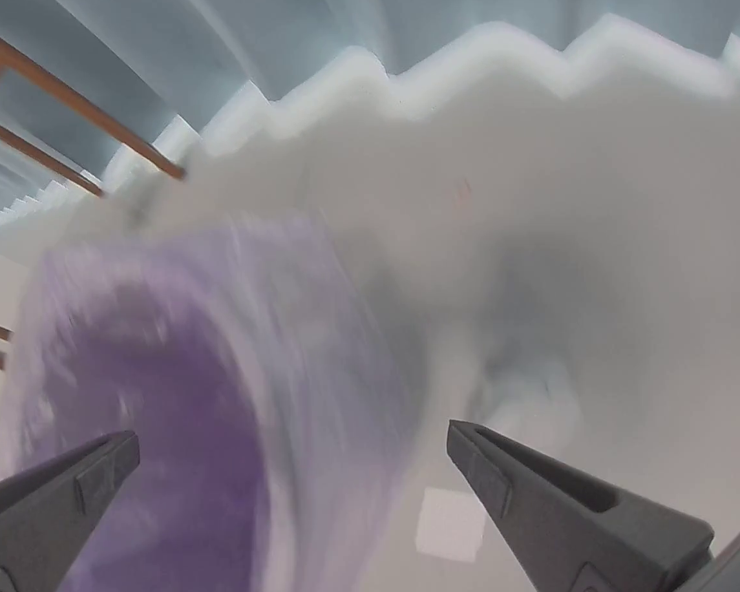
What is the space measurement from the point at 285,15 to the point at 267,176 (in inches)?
9.45

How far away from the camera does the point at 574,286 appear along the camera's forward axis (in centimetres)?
30.6

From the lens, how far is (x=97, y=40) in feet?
1.132

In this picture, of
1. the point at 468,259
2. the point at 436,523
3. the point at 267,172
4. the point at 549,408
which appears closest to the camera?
the point at 549,408

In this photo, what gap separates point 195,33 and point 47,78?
0.250 m

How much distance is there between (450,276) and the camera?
1.137 ft

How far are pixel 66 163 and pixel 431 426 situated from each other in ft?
3.030

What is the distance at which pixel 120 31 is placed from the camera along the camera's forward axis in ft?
1.045

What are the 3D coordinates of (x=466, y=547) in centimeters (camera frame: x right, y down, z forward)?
(9.7, 22.4, 26.3)

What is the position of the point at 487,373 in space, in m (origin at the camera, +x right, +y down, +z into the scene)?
(0.110, 0.071, 0.308)

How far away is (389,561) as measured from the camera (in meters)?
0.275

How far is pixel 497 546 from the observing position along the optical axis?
257 millimetres

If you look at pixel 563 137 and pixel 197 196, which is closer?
pixel 563 137

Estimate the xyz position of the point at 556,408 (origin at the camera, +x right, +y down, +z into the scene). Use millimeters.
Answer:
(137, 81, 229)

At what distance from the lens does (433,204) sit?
14.91 inches

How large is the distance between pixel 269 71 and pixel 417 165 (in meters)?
0.266

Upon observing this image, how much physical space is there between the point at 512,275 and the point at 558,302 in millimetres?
51

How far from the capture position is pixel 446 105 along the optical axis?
16.59 inches

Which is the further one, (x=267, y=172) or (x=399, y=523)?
(x=267, y=172)

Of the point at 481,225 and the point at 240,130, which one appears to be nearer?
the point at 481,225

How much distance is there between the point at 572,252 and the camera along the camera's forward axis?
315mm

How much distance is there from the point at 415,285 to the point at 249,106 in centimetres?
49.4

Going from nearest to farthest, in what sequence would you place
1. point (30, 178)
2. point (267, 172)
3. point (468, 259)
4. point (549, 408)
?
point (549, 408), point (468, 259), point (267, 172), point (30, 178)
